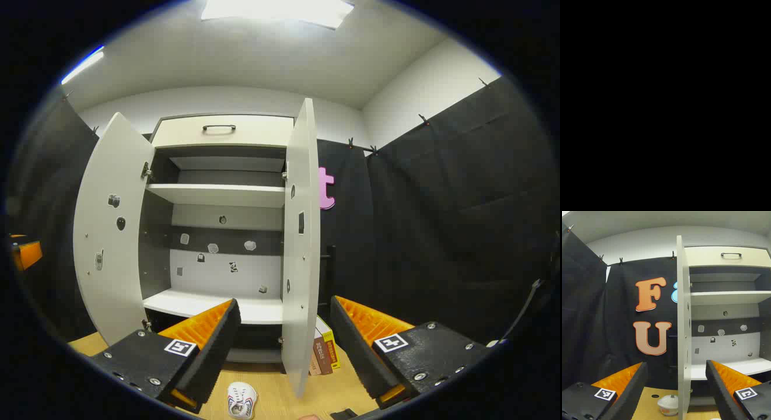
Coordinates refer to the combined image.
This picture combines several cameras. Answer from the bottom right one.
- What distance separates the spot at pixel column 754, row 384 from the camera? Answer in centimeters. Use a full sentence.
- Relative to the camera, the spot at pixel column 754, row 384 sits at a depth of 7.3 cm.
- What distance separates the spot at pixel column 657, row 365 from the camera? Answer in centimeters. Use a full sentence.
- Relative to the camera, the spot at pixel column 657, row 365 sits at a depth of 96.2 cm.
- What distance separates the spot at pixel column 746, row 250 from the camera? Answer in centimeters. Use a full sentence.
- Relative to the camera, the spot at pixel column 746, row 250 sits at a depth of 50.0 cm.
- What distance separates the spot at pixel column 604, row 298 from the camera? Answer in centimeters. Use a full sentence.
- Relative to the camera, the spot at pixel column 604, row 298 sits at a depth of 112.4 cm.
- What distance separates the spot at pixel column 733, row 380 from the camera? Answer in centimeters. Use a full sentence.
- Relative to the camera, the spot at pixel column 733, row 380 sits at a depth of 9.2 cm.
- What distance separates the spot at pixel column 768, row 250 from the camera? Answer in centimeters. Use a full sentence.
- Relative to the camera, the spot at pixel column 768, row 250 sits at a depth of 46.0 cm.
